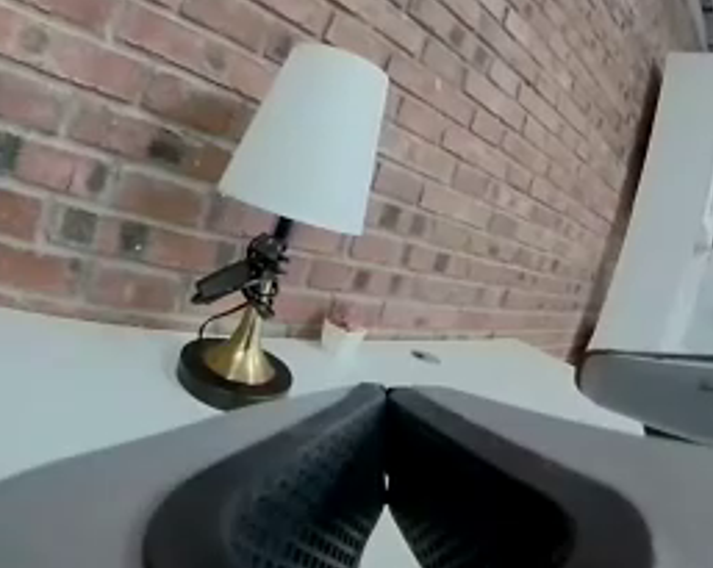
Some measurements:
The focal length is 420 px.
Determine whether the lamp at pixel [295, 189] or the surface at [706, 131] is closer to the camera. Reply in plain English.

The lamp at pixel [295, 189], I think.

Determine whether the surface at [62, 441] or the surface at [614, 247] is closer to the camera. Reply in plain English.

The surface at [62, 441], I think.

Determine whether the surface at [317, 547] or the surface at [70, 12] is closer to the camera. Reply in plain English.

The surface at [317, 547], I think.

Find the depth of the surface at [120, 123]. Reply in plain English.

I'd estimate 41 cm.

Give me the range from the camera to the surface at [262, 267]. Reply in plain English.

Depth: 45 cm.

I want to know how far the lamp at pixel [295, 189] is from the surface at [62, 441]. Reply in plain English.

That's roughly 29 cm.

